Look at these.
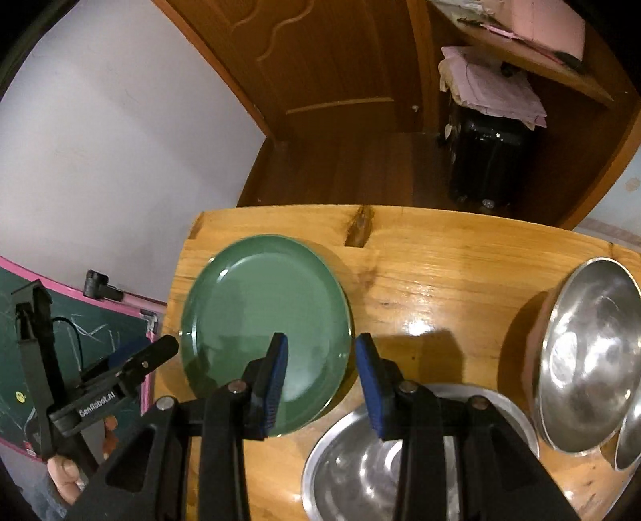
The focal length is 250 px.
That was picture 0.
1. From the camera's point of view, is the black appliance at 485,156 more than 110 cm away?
nope
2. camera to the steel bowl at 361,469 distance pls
13.9 cm
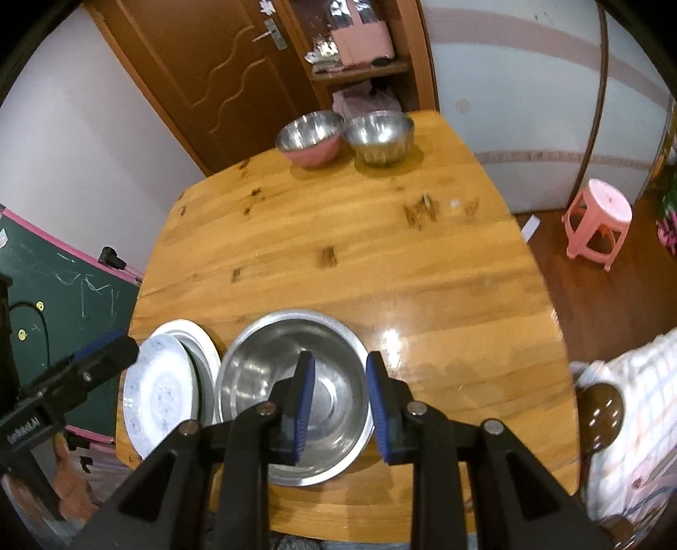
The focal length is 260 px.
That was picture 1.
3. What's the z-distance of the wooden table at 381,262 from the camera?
28.4 cm
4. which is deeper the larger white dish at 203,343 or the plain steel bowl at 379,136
the plain steel bowl
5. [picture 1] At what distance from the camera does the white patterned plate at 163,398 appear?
27.0 cm
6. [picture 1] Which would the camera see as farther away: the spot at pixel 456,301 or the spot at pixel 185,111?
the spot at pixel 185,111
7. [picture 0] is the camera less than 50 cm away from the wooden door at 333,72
nope
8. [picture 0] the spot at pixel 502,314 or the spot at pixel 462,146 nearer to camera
the spot at pixel 502,314
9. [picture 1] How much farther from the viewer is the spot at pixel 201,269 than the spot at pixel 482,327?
16.1 cm
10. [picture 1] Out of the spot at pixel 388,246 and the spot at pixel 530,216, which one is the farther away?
the spot at pixel 530,216
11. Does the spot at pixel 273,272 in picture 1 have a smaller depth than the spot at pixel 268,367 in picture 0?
nope
